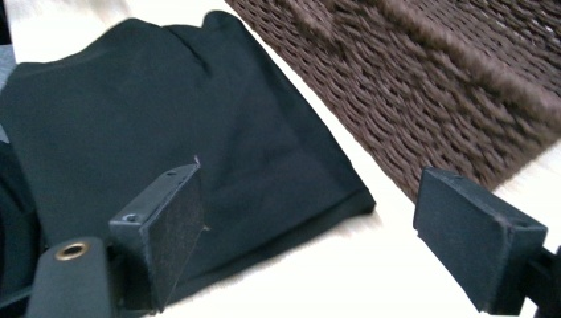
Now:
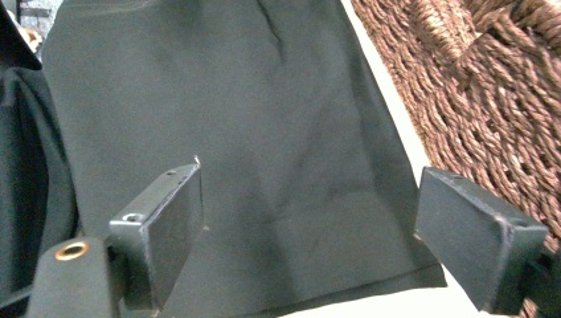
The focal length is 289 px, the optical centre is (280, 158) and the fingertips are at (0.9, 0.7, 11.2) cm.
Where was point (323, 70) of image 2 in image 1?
[241, 73]
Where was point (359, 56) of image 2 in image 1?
[269, 62]
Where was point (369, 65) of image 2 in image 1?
[279, 68]
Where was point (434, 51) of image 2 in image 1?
[317, 41]
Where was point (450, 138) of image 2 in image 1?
[349, 99]
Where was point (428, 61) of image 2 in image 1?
[317, 51]
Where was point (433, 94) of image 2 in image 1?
[328, 73]
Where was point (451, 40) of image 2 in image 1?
[323, 27]
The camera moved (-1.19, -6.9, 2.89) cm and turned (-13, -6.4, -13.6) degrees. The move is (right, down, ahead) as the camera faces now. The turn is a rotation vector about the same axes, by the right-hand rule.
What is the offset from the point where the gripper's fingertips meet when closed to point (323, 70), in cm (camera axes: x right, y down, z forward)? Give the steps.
In image 1: (241, 73)
Lens distortion: small
Without the rotation = (241, 73) rotated by (13, 6.4, 13.6) degrees = (302, -7)
Disparity in y = -7 - 70 = -77 px
Pixels from centre = -7 - 158 = -165 px
Depth = (focal length * move down - pixels from centre * move ahead) / disparity = (289 * (-6.9) - (-165) * 2.89) / (-77) = (-1994.1 - (-476.85)) / (-77) = -1517.25 / (-77) = 19.7 cm
Right of the camera = (x - centre x) * depth / focal length = (323 - 280) * 19.7 / 289 = 2.9 cm
Down from the camera = (y - centre y) * depth / focal length = (70 - 158) * 19.7 / 289 = -6.0 cm
Offset = (right, down, depth) - fingertips = (2.9, -6.0, 19.7) - (0.9, 0.7, 11.2) = (2.0, -6.7, 8.5) cm
If I closed now, would that point be between the fingertips? no
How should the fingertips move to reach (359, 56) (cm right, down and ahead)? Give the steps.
In image 1: (269, 62)
Lens distortion: small
Without the rotation = (269, 62) rotated by (13, 6.4, 13.6) degrees = (336, -14)
Disparity in y = -14 - 56 = -70 px
Pixels from centre = -14 - 158 = -172 px
Depth = (focal length * move down - pixels from centre * move ahead) / disparity = (289 * (-6.9) - (-172) * 2.89) / (-70) = (-1994.1 - (-497.08)) / (-70) = -1497.02 / (-70) = 21.4 cm
Right of the camera = (x - centre x) * depth / focal length = (359 - 280) * 21.4 / 289 = 5.8 cm
Down from the camera = (y - centre y) * depth / focal length = (56 - 158) * 21.4 / 289 = -7.6 cm
Offset = (right, down, depth) - fingertips = (5.8, -7.6, 21.4) - (0.9, 0.7, 11.2) = (4.9, -8.3, 10.2) cm
If I closed now, would that point be between the fingertips? no
